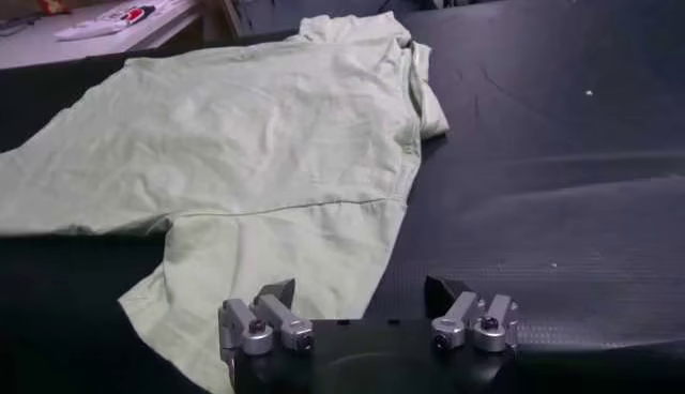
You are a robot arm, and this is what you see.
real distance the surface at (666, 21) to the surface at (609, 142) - 256 mm
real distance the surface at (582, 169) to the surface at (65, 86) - 730 mm
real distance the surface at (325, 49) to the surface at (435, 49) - 145 mm
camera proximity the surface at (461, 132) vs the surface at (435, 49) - the surface at (461, 132)
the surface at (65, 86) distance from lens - 574 mm
